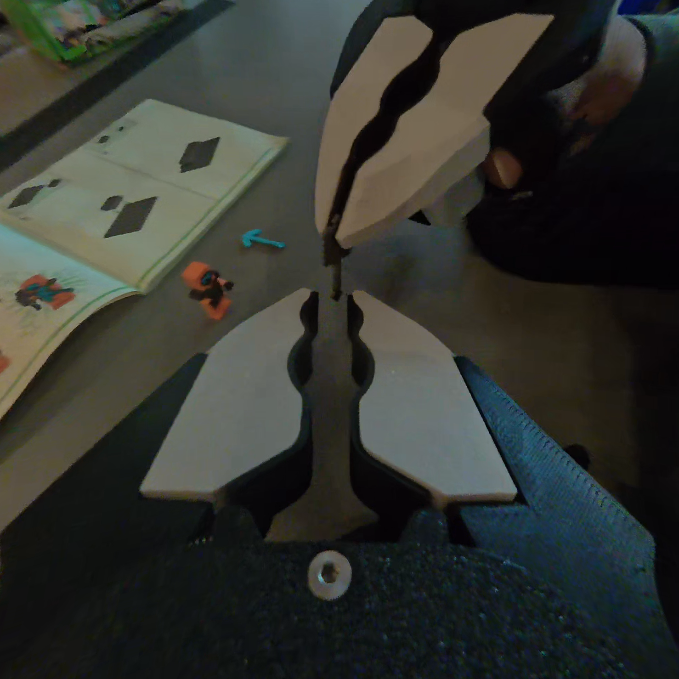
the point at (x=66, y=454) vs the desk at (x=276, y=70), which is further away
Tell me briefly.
My answer is the desk at (x=276, y=70).

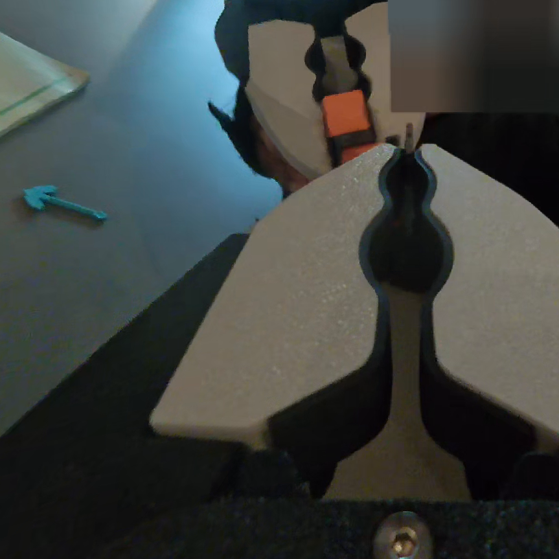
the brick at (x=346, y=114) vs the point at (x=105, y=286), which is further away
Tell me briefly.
My answer is the point at (x=105, y=286).

